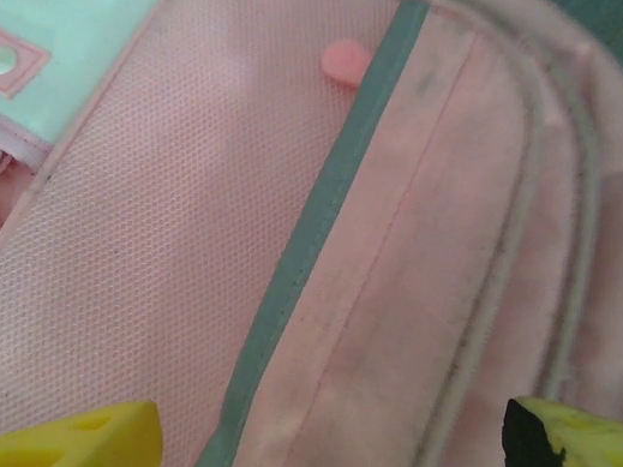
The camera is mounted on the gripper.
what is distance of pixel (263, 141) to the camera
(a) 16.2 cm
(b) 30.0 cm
a
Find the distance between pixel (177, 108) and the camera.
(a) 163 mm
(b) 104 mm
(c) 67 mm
a
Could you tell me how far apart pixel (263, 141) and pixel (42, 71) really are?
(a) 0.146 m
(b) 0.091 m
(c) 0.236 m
b
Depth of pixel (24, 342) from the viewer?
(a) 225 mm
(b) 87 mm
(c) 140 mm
c
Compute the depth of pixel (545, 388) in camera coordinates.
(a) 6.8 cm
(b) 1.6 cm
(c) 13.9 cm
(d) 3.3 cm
c
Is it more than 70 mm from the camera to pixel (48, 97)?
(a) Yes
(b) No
a
